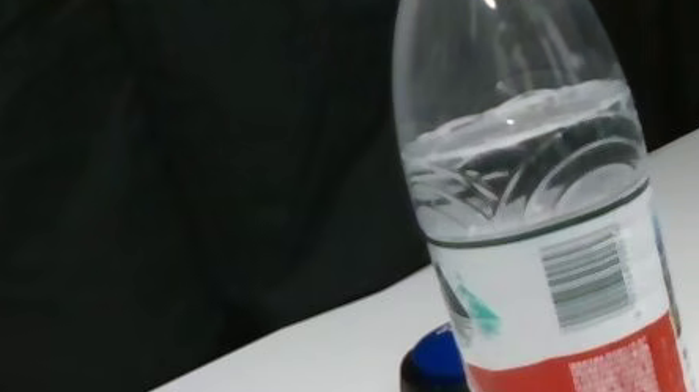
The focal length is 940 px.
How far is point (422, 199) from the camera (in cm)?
26.4
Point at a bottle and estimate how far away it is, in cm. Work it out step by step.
Pixel: (517, 117)
Opposite edges: (430, 251), (653, 206)
Size in pixels = √((653 − 430)² + (251 − 206)²) = 227 px
Real size ≈ 6.0 cm
Distance from the camera = focal length × real size ÷ size in pixels = 940 × 6.0 ÷ 227 = 24.8 cm
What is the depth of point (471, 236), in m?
0.256
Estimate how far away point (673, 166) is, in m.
0.708
